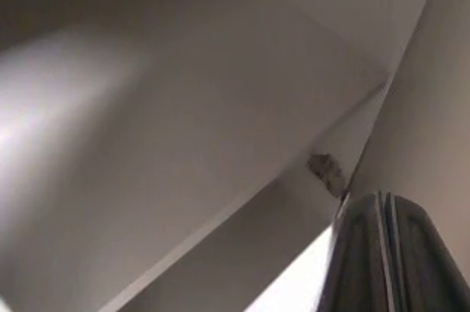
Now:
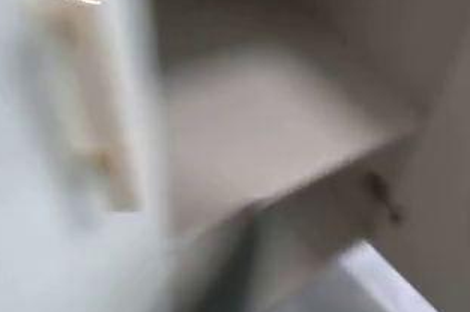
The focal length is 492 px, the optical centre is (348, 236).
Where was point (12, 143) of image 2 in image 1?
out of view
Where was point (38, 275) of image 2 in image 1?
out of view
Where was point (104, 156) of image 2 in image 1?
out of view
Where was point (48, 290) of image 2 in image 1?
out of view
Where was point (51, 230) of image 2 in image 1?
out of view
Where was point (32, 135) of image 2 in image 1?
out of view
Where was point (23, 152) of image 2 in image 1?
out of view
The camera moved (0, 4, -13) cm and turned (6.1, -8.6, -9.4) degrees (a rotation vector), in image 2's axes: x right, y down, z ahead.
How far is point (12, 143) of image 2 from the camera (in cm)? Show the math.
Same point in image 1: out of view, so can't triangulate
Depth by eye ≈ 25.5 cm
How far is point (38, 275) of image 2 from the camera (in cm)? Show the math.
Same point in image 1: out of view, so can't triangulate
Depth by eye ≈ 34.3 cm
